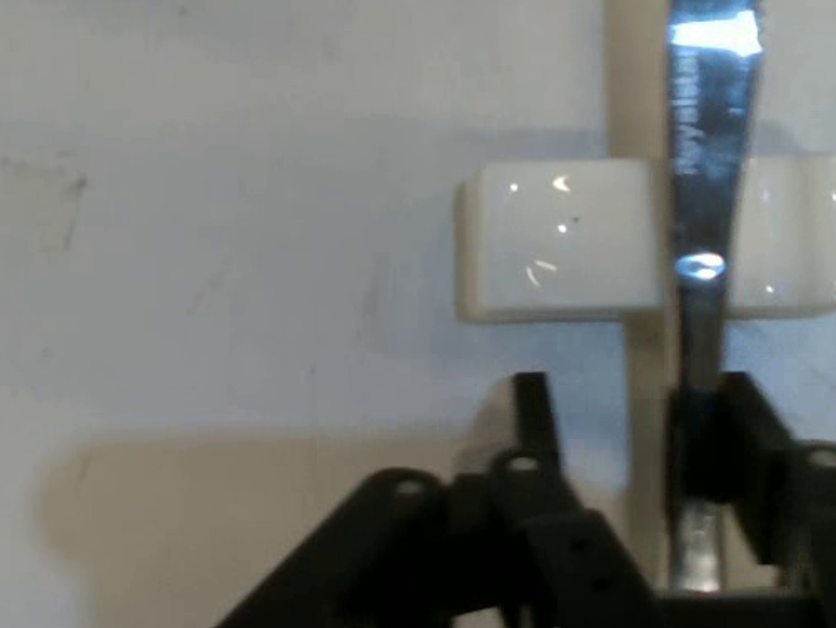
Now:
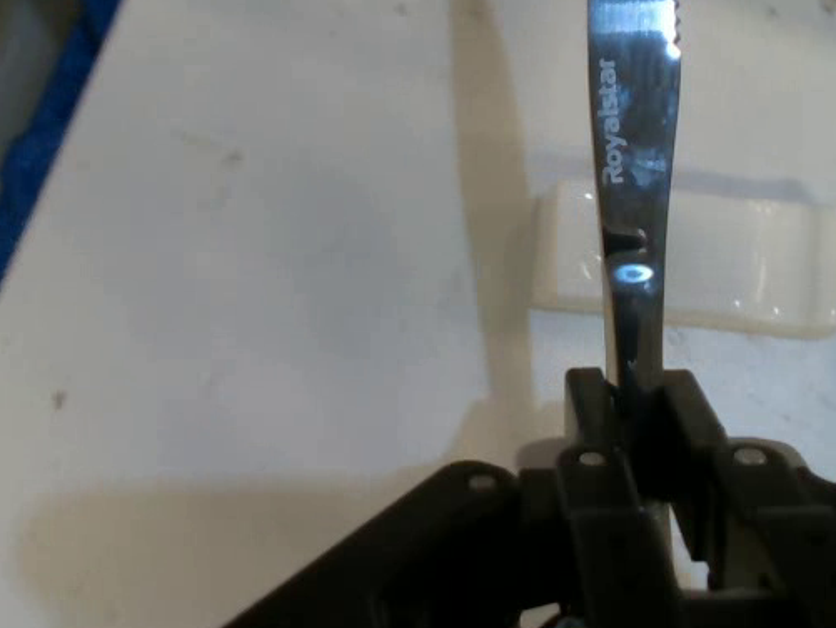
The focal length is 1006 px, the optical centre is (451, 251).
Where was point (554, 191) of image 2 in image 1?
[477, 177]
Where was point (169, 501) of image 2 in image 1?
[53, 616]
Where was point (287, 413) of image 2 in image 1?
[185, 489]
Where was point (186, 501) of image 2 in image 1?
[73, 614]
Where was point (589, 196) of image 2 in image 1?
[525, 181]
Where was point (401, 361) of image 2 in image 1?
[318, 407]
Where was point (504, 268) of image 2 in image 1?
[431, 275]
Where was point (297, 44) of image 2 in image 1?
[143, 28]
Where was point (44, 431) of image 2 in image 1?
out of view
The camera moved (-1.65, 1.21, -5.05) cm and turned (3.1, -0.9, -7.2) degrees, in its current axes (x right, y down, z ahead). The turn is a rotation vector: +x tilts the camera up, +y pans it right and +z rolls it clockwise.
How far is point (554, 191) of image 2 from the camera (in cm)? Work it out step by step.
In image 1: (477, 177)
Lens distortion: small
With the camera's turn undone = (477, 177) rotated by (-3.1, 0.9, 7.2) degrees = (498, 236)
Shift in x = 498 - 554 = -56 px
Pixels from centre = 498 - 451 = 47 px
Depth = (focal length · move right - pixels from centre · move ahead) / shift = (1006 · (-1.65) - 47 · (-5.05)) / (-56) = (-1659.9 - (-237.35)) / (-56) = -1422.55 / (-56) = 25.4 cm
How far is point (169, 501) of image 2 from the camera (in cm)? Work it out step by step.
In image 1: (53, 616)
Lens distortion: small
With the camera's turn undone = (53, 616) rotated by (-3.1, 0.9, 7.2) degrees = (17, 623)
Shift in x = 17 - 169 = -152 px
Pixels from centre = 17 - 451 = -434 px
Depth = (focal length · move right - pixels from centre · move ahead) / shift = (1006 · (-1.65) - (-434) · (-5.05)) / (-152) = (-1659.9 - 2191.7) / (-152) = -3851.6 / (-152) = 25.3 cm
